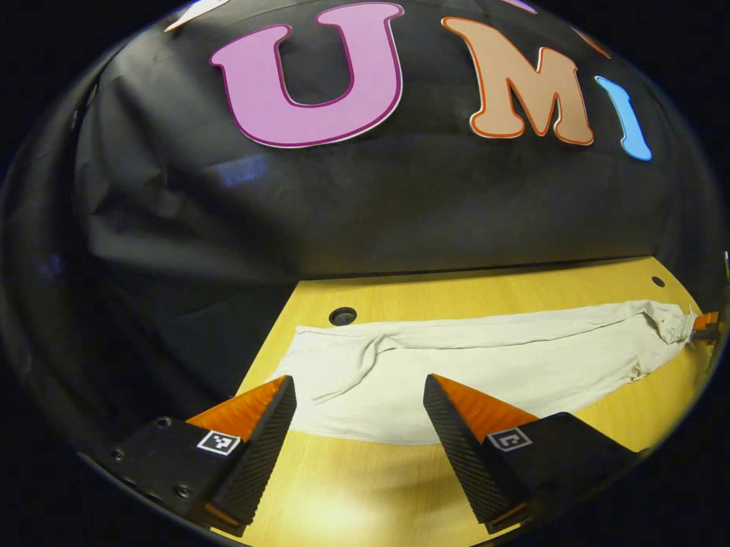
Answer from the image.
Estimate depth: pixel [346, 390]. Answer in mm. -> 312
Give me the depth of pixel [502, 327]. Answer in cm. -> 34.9
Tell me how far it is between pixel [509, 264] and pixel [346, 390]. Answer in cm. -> 43.3
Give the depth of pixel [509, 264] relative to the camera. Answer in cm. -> 48.4
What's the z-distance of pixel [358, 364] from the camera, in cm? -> 34.7
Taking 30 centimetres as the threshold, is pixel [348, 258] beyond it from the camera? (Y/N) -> Y.
